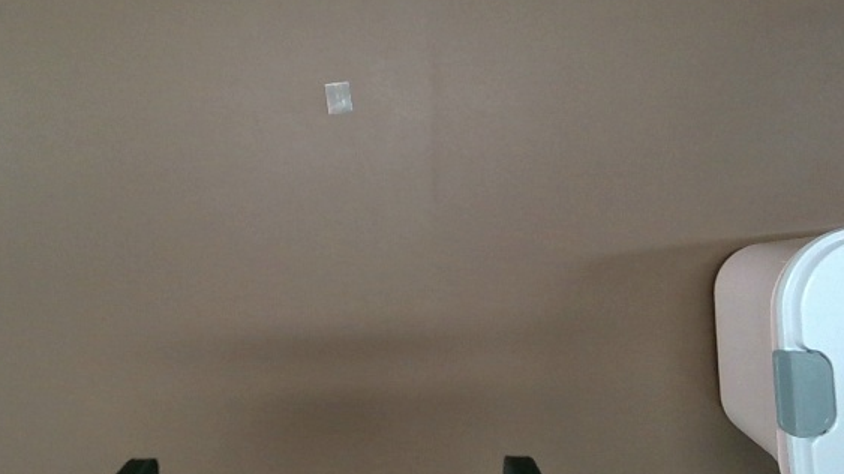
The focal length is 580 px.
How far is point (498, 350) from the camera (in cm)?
58.4
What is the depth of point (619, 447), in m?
0.59
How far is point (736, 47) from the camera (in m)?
0.55
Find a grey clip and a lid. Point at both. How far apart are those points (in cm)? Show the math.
Grey clip: at (802, 372), depth ≈ 42.6 cm
Lid: at (808, 297), depth ≈ 42.6 cm
Difference in the image plane ≈ 5.6 cm
Depth difference = 42.6 − 42.6 = 0.0 cm
Straight-line distance = √(difference in the image plane² + depth difference²) = √(5.6² + 0.0²) = 5.6 cm
